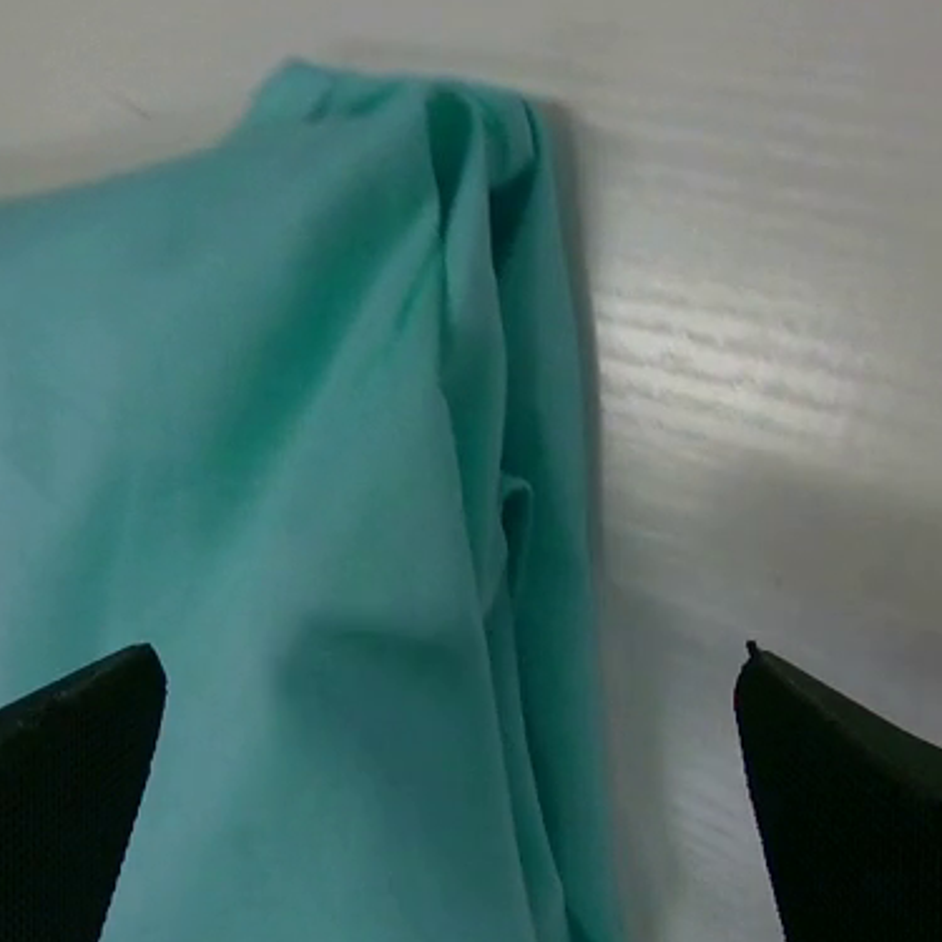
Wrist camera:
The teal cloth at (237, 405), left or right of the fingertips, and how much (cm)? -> left 4
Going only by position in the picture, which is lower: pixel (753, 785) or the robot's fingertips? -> pixel (753, 785)
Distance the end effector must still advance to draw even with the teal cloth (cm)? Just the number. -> 5
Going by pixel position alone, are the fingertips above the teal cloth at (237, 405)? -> no
